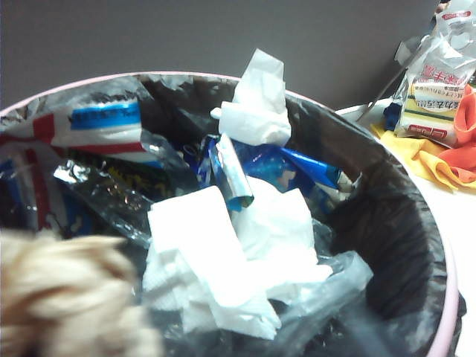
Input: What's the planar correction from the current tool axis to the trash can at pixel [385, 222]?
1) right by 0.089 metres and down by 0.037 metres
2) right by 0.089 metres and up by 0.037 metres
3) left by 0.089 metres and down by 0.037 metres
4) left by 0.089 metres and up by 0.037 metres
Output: 1
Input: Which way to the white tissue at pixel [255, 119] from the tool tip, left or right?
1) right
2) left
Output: 1
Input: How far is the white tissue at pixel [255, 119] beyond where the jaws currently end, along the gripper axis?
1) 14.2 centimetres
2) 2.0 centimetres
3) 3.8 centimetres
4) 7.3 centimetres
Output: 1
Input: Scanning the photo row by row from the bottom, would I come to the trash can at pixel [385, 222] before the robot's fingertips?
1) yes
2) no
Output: 2
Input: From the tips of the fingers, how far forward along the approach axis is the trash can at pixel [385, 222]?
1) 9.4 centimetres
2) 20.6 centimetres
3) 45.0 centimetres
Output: 1
